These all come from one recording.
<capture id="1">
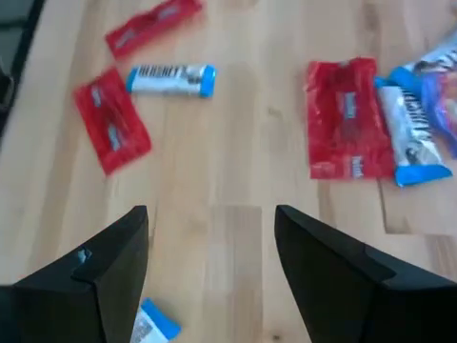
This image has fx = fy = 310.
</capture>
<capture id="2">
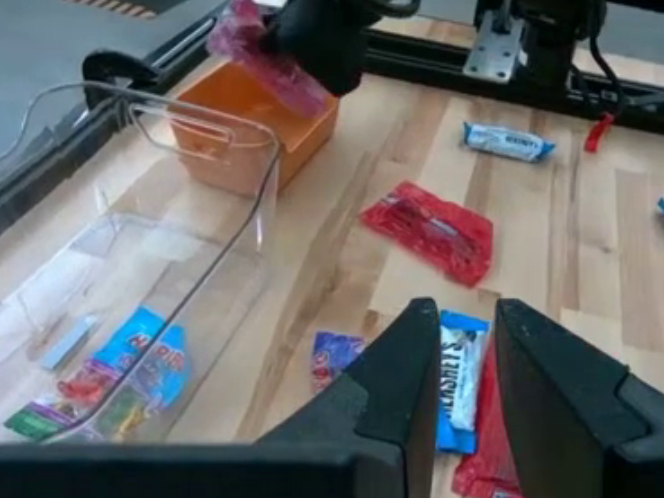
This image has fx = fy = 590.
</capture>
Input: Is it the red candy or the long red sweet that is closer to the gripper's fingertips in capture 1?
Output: red candy
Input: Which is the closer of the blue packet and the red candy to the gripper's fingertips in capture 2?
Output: blue packet
